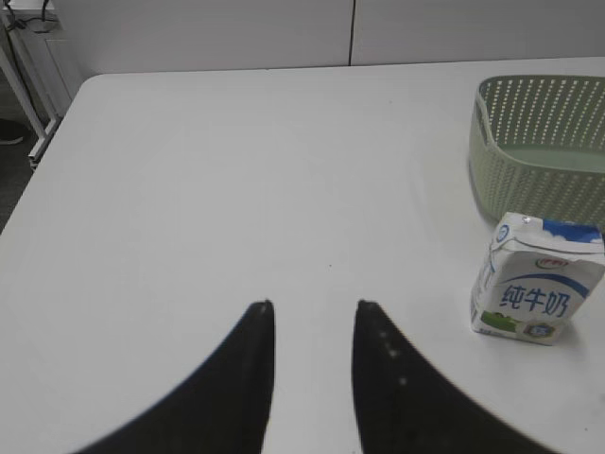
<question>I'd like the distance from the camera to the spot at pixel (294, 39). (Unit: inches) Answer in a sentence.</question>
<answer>The estimated depth of the spot at pixel (294, 39) from the camera is 26 in.</answer>
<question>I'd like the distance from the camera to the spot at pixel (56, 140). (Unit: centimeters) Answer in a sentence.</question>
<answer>The distance from the camera to the spot at pixel (56, 140) is 55 cm.</answer>
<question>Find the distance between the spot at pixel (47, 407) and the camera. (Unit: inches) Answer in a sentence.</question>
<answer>The spot at pixel (47, 407) appears at a camera distance of 13 in.</answer>
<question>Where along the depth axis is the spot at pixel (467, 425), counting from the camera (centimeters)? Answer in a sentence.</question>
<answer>In this image, the depth of the spot at pixel (467, 425) is roughly 7 cm.</answer>
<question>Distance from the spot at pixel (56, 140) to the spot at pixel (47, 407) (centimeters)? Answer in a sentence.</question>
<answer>The spot at pixel (56, 140) lies at a distance from the spot at pixel (47, 407) of about 33 cm.</answer>
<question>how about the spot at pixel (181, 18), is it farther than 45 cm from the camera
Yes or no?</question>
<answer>yes</answer>
